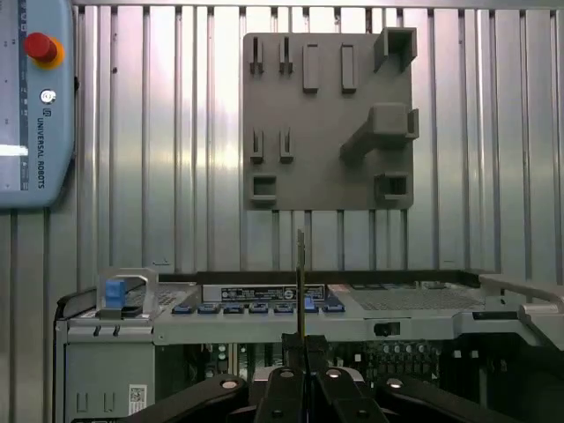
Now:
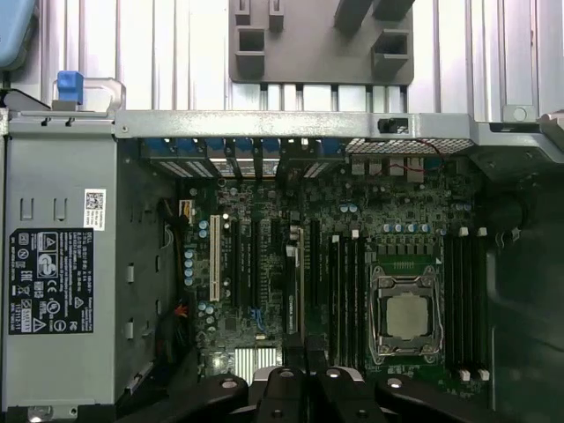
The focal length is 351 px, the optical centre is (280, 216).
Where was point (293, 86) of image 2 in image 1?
[302, 211]
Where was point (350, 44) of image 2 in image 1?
[354, 172]
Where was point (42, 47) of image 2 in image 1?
[77, 180]
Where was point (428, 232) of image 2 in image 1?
[425, 351]
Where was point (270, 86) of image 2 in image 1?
[281, 212]
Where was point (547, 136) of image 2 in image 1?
[523, 322]
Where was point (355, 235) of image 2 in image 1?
[358, 359]
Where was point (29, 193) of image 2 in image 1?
[84, 389]
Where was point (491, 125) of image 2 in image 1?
[474, 314]
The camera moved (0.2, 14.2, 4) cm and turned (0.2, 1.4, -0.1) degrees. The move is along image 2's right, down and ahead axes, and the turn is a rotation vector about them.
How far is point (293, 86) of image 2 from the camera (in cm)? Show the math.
In image 1: (302, 211)
Lens distortion: small
Without the rotation = (302, 211) rotated by (-0.2, -1.4, 0.1) degrees = (293, 212)
Parallax in y = 212 - 86 = 126 px
Pixels from centre = 212 - 216 = -4 px
Depth = (focal length × move down - pixels from centre × move ahead) / parallax = (351 × 14.2 - (-4) × 4) / 126 = (4984.2 - (-16)) / 126 = 5000.2 / 126 = 39.7 cm
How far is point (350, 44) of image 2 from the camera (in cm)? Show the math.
In image 1: (354, 172)
Lens distortion: small
Without the rotation = (354, 172) rotated by (-0.2, -1.4, 0.1) degrees = (345, 174)
Parallax in y = 174 - 44 = 130 px
Pixels from centre = 174 - 216 = -42 px
Depth = (focal length × move down - pixels from centre × move ahead) / parallax = (351 × 14.2 - (-42) × 4) / 130 = (4984.2 - (-168)) / 130 = 5152.2 / 130 = 39.6 cm
